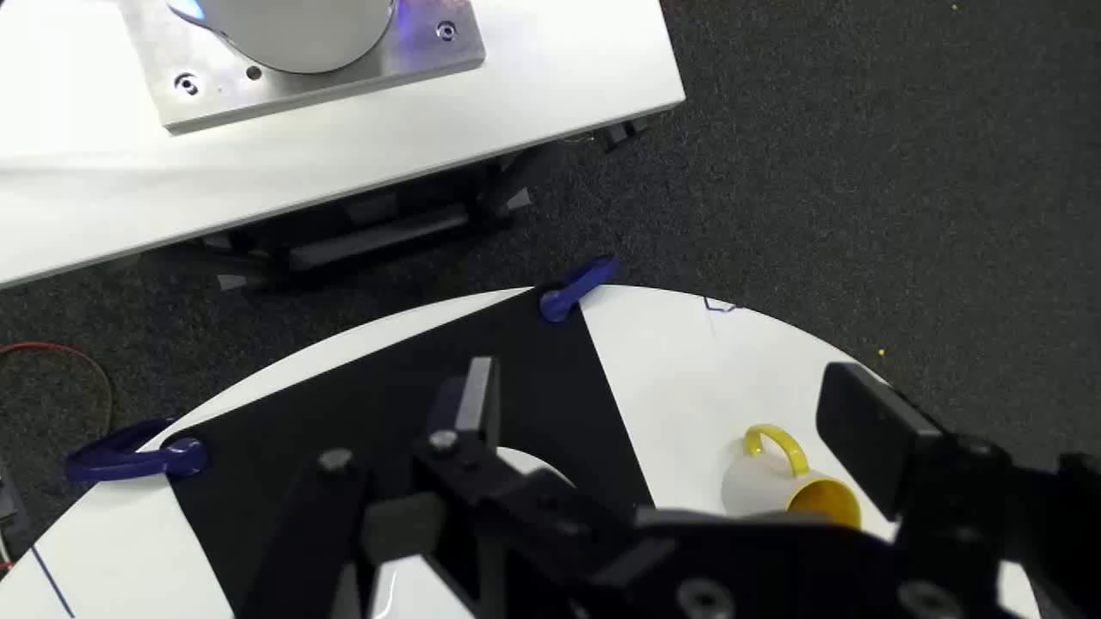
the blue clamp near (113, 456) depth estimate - 18in
